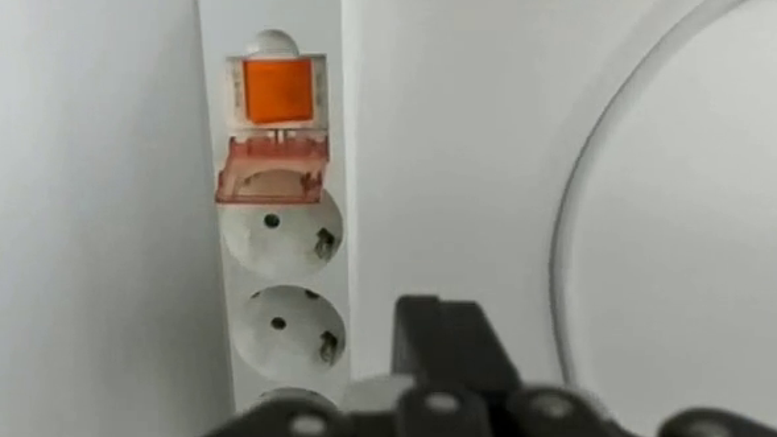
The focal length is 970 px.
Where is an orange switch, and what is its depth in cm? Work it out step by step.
Position in the image: (279, 78)
Edges: (244, 91), (313, 91)
Apparent size = 313 - 244 = 69 px
Actual size ≈ 2.1 cm
Distance = focal length * actual size / apparent size = 970 * 2.1 / 69 = 29.5 cm
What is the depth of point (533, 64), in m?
0.324
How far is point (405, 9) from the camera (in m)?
0.322
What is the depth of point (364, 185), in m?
0.353
